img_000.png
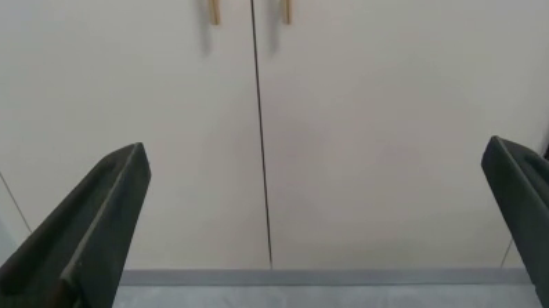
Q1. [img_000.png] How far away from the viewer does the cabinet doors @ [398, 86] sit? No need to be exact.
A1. about 22 inches

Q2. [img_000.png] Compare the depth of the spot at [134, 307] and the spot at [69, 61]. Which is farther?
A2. the spot at [134, 307]

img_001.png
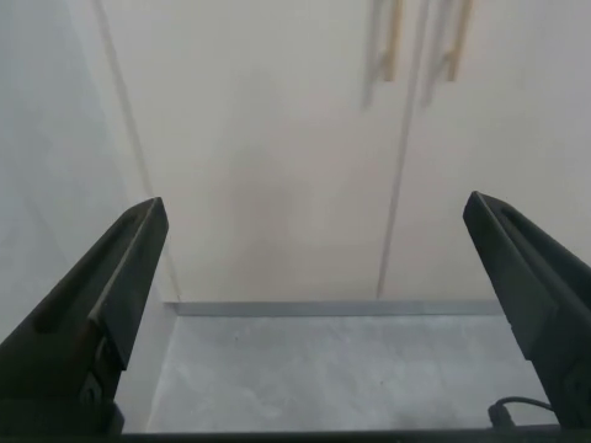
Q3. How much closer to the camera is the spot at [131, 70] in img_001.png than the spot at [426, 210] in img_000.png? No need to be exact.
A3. 6 inches

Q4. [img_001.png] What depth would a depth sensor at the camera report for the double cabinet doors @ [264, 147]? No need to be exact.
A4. about 24 inches

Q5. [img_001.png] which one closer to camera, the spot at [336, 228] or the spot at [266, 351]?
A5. the spot at [336, 228]

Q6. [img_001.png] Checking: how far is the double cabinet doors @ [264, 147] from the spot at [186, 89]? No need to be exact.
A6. about 5 inches

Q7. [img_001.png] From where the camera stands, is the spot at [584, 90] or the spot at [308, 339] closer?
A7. the spot at [584, 90]

